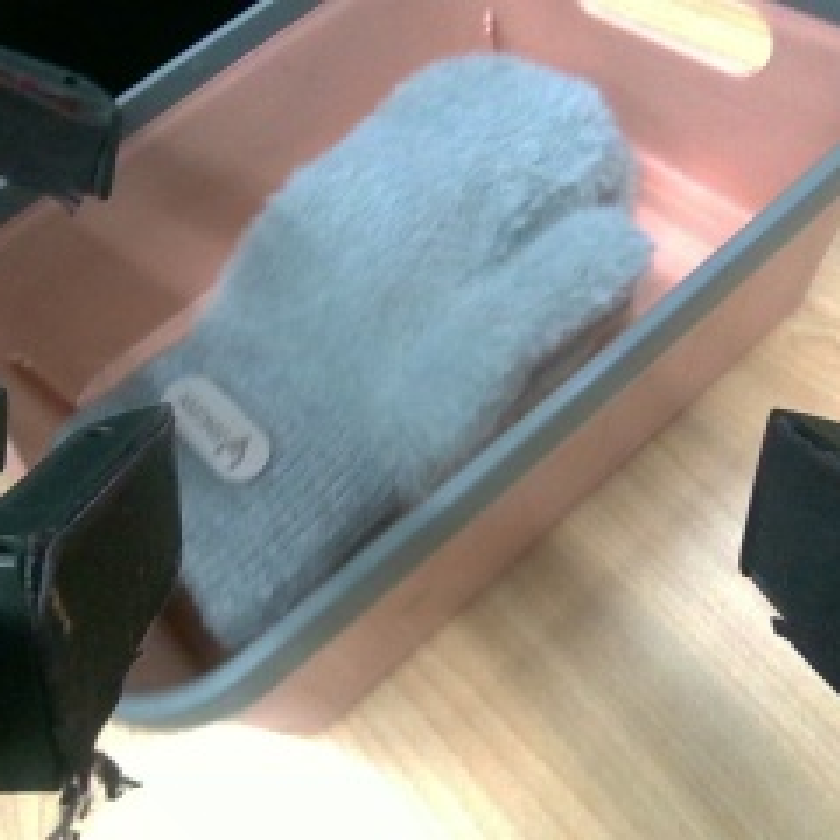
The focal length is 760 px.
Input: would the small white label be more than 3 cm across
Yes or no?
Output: No
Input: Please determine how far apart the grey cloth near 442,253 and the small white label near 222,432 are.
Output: About 8.1 cm
